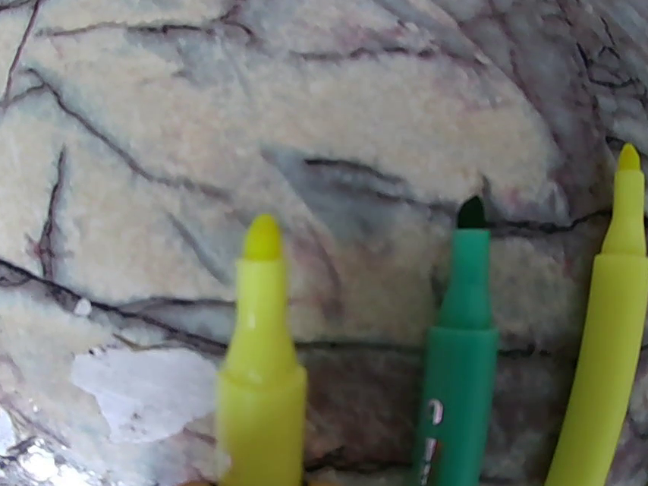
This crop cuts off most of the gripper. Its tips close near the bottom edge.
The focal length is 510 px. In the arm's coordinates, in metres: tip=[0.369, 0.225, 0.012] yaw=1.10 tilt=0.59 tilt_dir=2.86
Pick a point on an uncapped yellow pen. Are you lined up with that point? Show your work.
Uncapped yellow pen: at (259, 332)
Where the gripper would land: (273, 463)
Error right in the image ≈ -0.002 m
Error up in the image ≈ 0.027 m
Image right, in the arm's axes = (cos(yaw), sin(yaw)) = (cos(1.10), sin(1.10)) = (0.454, 0.891)
Image up, in the arm's axes = (-sin(yaw), cos(yaw)) = (-0.891, 0.454)
Move = error right × image right + error up × image up = -0.002 × (0.454, 0.891) + 0.027 × (-0.891, 0.454) = (-0.025, 0.010) m
New position = tip + move = (0.369, 0.225) + (-0.025, 0.010) = (0.344, 0.235) m
Distance to move = √((-0.025)² + 0.010²) = 0.027 m
Lined up (within 0.02 m)? 0.027 ≥ 0.02, so no
